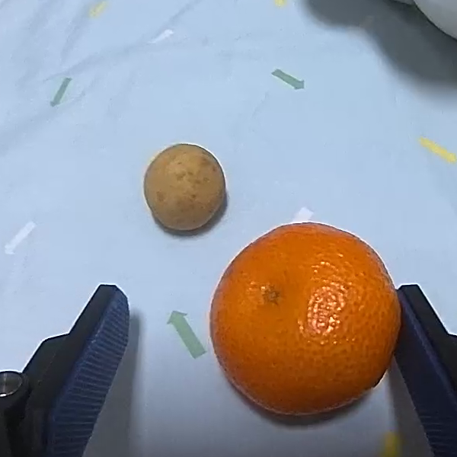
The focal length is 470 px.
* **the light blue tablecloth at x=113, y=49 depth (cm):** 20.8
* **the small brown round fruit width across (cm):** 2.6
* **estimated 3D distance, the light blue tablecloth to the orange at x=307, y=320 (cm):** 16.3
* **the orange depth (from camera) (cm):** 9.6
